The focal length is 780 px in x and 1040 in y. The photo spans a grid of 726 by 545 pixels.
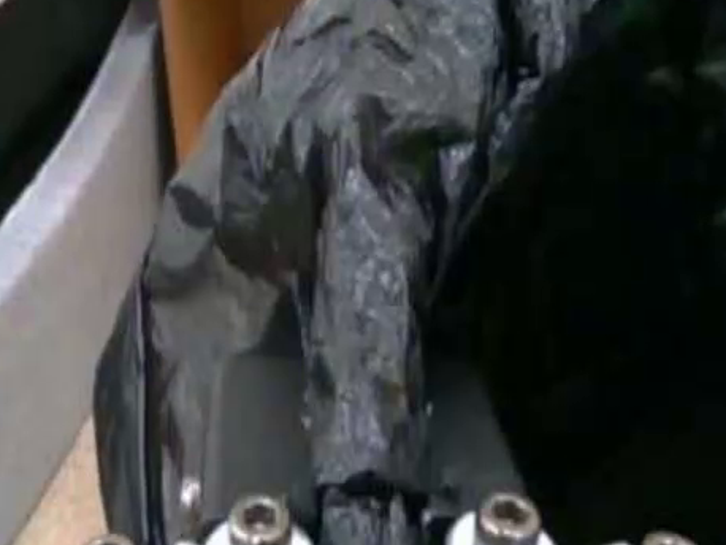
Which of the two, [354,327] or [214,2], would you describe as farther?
[214,2]

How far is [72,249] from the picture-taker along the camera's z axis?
72.2 cm

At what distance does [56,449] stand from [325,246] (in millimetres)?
677

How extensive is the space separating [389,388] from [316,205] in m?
0.027

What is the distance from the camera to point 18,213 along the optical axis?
0.679 meters

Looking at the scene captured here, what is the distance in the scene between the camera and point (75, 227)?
72.6 cm

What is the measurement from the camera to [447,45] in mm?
120

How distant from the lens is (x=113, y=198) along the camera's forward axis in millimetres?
819

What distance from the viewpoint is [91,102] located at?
84.1cm

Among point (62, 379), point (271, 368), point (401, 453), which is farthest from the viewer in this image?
point (62, 379)

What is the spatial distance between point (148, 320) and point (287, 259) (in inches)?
1.35

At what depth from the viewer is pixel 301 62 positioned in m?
0.125

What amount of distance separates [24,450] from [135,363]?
0.585 metres

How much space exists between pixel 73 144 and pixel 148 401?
699 millimetres

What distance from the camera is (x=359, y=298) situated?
0.341 ft

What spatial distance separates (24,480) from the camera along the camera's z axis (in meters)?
0.659

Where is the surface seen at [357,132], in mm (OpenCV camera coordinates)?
(-1, -15, 114)

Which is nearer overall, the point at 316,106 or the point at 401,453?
the point at 401,453

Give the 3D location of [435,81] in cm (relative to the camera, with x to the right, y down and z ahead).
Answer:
(1.0, -2.1, 11.7)

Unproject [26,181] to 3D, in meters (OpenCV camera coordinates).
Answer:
(-0.325, -0.067, 0.716)

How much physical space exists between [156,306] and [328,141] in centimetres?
4.6

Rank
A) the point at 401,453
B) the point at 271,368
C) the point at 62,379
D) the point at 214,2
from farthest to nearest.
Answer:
1. the point at 214,2
2. the point at 62,379
3. the point at 271,368
4. the point at 401,453

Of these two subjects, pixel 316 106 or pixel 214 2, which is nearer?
pixel 316 106
